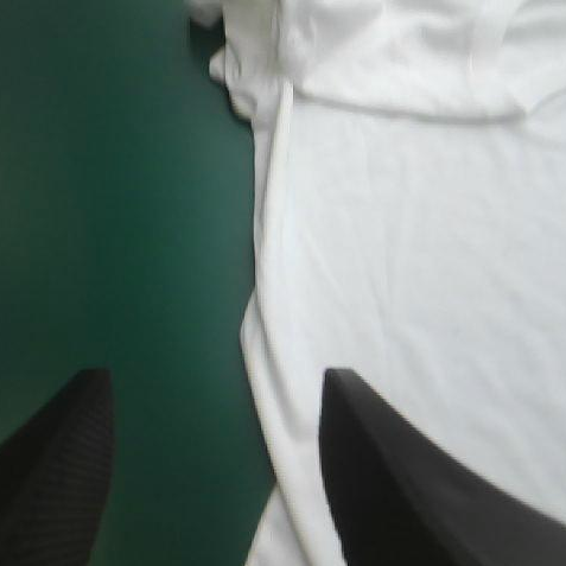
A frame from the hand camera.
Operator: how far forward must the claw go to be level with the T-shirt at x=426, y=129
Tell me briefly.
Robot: Estimated 0.326 metres.
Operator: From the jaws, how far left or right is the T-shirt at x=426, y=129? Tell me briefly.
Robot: For the T-shirt at x=426, y=129: 0.153 metres right.
